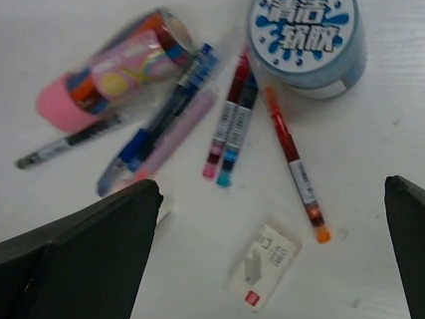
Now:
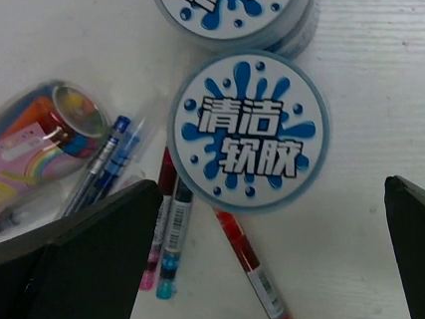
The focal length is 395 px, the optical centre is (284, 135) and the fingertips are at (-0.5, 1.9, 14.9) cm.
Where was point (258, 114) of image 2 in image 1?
[310, 9]
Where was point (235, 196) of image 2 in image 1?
[288, 65]
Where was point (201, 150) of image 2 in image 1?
[268, 33]
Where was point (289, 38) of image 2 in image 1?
out of view
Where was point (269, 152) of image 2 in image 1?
[315, 34]
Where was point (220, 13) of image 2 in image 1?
out of view
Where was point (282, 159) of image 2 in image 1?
[323, 38]
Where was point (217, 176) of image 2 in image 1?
[277, 51]
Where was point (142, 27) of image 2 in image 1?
out of view
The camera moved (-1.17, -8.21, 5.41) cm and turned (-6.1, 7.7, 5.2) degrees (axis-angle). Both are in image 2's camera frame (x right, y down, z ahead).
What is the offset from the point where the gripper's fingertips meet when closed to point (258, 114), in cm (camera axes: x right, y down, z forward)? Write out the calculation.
Match in image 1: (310, 9)
Lens distortion: small
Without the rotation = (310, 9) rotated by (6.1, -7.7, -5.2) degrees = (243, -39)
Parallax in y = -39 − 114 = -153 px
Pixels from centre = -39 − 135 = -174 px
Depth = (focal length × move down − pixels from centre × move ahead) ÷ parallax = (395 × (-8.21) − (-174) × 5.41) ÷ (-153) = (-3242.95 − (-941.34)) ÷ (-153) = -2301.61 ÷ (-153) = 15.0 cm
Right of the camera = (x − centre x) × depth ÷ focal length = (258 − 284) × 15.0 ÷ 395 = -1.0 cm
Down from the camera = (y − centre y) × depth ÷ focal length = (114 − 135) × 15.0 ÷ 395 = -0.8 cm
Offset = (right, down, depth) − fingertips = (-1.0, -0.8, 15.0) − (-0.5, 1.9, 14.9) = (-0.5, -2.7, 0.1) cm
Would the fingertips close on that exact spot? no
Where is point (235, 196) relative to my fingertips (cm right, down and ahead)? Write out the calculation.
Match in image 1: (288, 65)
Lens distortion: small
Without the rotation = (288, 65) rotated by (6.1, -7.7, -5.2) degrees = (226, 22)
Parallax in y = 22 − 196 = -174 px
Pixels from centre = 22 − 135 = -113 px
Depth = (focal length × move down − pixels from centre × move ahead) ÷ parallax = (395 × (-8.21) − (-113) × 5.41) ÷ (-174) = (-3242.95 − (-611.33)) ÷ (-174) = -2631.62 ÷ (-174) = 15.1 cm
Right of the camera = (x − centre x) × depth ÷ focal length = (235 − 284) × 15.1 ÷ 395 = -1.9 cm
Down from the camera = (y − centre y) × depth ÷ focal length = (196 − 135) × 15.1 ÷ 395 = 2.3 cm
Offset = (right, down, depth) − fingertips = (-1.9, 2.3, 15.1) − (-0.5, 1.9, 14.9) = (-1.4, 0.4, 0.2) cm
Would the fingertips close on that exact spot? yes
